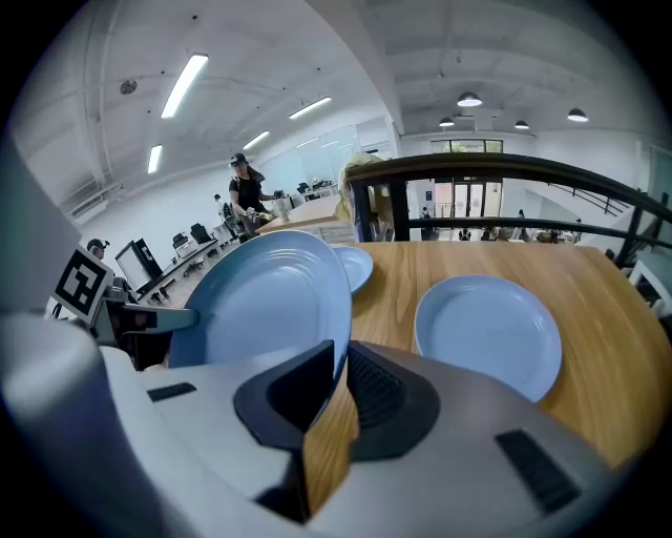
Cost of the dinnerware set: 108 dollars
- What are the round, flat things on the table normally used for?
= Plates are normally used for serving and eating food.
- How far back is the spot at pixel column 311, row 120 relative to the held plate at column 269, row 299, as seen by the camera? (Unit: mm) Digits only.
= 3421
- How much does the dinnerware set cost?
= 108 dollars
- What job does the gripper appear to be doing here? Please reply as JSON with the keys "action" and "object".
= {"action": "picking up or moving", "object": "plate"}
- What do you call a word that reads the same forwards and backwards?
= A word that reads the same in both directions is called a palindrome.
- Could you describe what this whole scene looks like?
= A gripper with black fingertips is working over a wooden table with blue plates on it. Behind it is a bright, white-walled room with desks, office chairs and ceiling lights. A person in a dark top and a cap is in the background.
